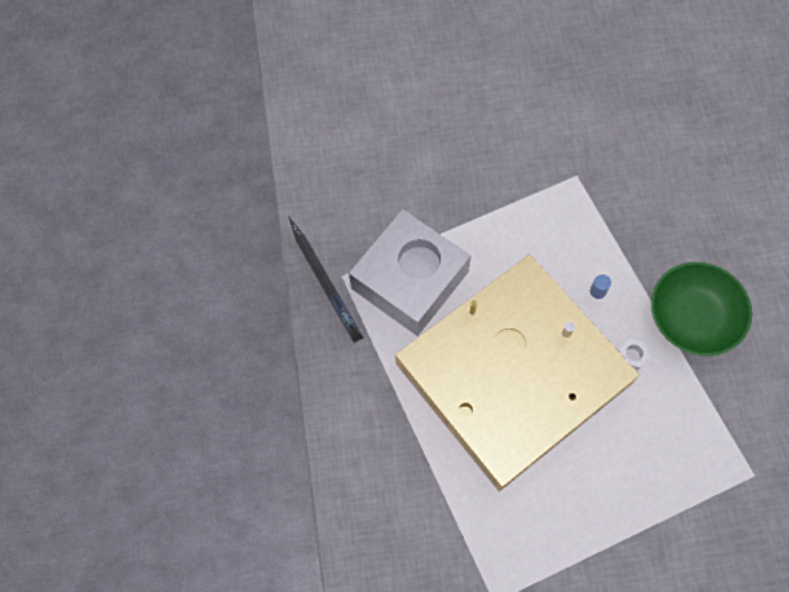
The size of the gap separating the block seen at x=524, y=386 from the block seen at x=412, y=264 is 9 millimetres.
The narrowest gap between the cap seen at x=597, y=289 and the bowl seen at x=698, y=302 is 39 millimetres.
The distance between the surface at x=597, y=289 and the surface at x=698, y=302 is 103 millimetres.
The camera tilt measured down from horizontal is 69°.
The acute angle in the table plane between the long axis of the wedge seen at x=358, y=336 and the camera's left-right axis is 61°.
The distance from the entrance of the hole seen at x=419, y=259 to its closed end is 19 millimetres.
